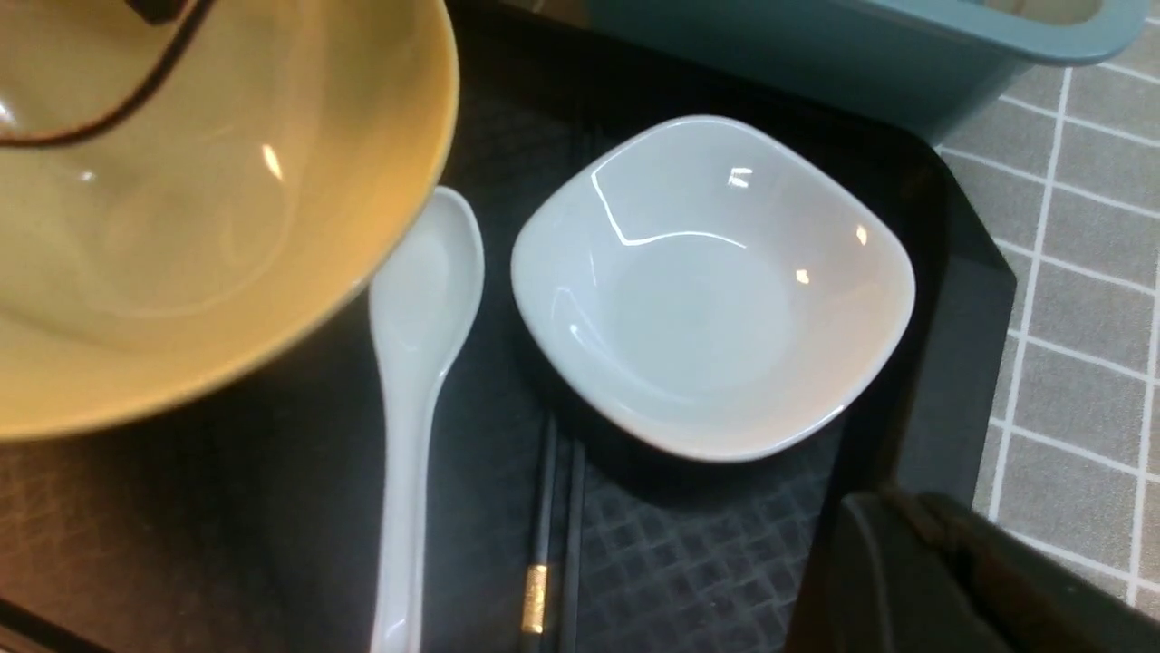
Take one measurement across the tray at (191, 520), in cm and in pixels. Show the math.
Actual size ≈ 19.2 cm
Edges: (473, 329), (999, 355)
Size in the image = √((999 - 473)² + (355 - 329)²) = 527 px
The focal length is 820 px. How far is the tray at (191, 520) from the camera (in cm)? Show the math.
Depth = focal length × actual size / size in the image = 820 × 19.2 / 527 = 29.9 cm
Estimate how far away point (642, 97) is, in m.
0.382
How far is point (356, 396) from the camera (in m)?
0.306
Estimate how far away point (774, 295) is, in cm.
32.5
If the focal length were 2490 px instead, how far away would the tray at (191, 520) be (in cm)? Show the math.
Depth = focal length × actual size / size in the image = 2490 × 19.2 / 527 = 90.7 cm
